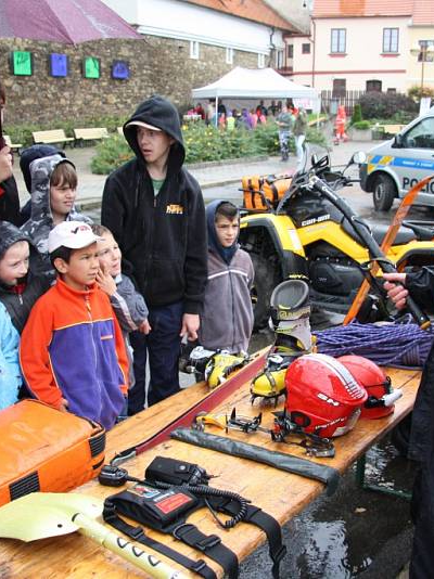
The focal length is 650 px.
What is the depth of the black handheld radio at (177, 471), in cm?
223.0
